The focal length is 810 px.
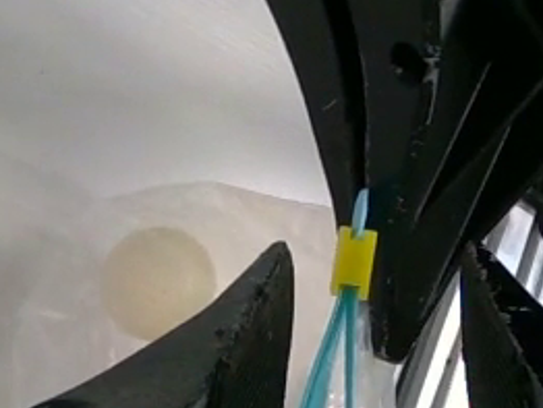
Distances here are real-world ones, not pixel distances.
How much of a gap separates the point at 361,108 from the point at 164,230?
0.279 meters

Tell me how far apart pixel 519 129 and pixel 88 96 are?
11.49 inches

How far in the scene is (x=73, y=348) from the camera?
41.3 centimetres

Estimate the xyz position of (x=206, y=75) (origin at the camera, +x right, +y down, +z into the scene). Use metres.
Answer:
(-0.036, -0.072, 0.461)

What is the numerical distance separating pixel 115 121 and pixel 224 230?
82 millimetres

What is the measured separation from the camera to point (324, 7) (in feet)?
0.523

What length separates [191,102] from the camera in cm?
45.5

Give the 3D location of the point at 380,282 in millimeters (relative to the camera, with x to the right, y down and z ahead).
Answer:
(25, 18, 184)

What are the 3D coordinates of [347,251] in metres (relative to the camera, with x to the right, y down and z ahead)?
(0.017, 0.010, 0.174)

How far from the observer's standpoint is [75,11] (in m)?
0.438

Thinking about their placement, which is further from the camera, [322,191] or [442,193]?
[322,191]

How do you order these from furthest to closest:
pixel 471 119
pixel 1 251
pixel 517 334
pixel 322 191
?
pixel 322 191, pixel 1 251, pixel 471 119, pixel 517 334

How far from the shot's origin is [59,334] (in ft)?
1.349

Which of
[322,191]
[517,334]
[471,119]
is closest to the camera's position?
[517,334]

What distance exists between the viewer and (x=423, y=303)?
0.640 ft

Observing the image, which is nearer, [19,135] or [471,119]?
[471,119]

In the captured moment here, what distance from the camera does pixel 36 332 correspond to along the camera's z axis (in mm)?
408

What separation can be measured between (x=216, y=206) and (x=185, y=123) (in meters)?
0.048

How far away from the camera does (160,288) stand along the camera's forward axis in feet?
1.420

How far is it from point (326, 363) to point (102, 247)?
265 mm

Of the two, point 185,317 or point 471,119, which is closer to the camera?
point 471,119

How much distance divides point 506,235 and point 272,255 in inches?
16.19

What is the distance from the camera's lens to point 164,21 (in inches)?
17.95
